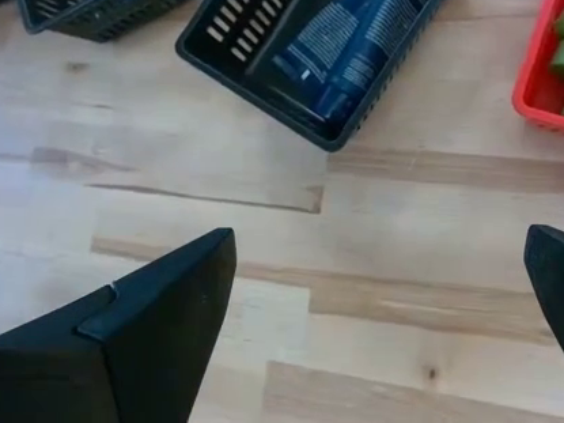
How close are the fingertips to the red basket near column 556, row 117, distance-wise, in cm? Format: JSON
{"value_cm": 12.1}
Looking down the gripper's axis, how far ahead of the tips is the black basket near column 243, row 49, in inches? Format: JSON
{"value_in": 7.5}
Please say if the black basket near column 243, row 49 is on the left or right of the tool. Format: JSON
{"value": "left"}
